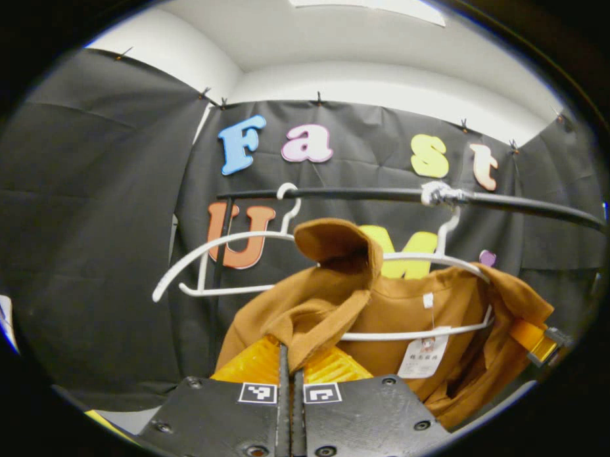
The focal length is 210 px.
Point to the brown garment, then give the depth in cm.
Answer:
(399, 310), 18.6 cm

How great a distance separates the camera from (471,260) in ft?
1.853

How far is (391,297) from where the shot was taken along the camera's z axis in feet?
0.644

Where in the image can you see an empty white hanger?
(203, 273)

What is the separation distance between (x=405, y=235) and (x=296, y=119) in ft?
2.473

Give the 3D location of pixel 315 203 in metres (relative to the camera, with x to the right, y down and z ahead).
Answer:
(0.041, -0.105, 0.783)

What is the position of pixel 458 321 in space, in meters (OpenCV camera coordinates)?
(0.174, 0.114, 0.166)

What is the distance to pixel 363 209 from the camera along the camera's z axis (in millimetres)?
751

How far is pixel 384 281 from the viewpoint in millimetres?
215

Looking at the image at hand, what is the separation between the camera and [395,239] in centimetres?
70.1

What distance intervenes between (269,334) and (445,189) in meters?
0.223

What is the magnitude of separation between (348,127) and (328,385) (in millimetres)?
979

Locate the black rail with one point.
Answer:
[399, 195]

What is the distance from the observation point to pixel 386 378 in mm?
61

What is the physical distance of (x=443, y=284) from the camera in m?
0.199

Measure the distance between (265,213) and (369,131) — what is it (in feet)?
1.985

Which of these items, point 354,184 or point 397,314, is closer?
point 397,314

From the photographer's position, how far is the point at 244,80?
5.325 feet

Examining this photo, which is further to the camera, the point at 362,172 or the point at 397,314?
the point at 362,172
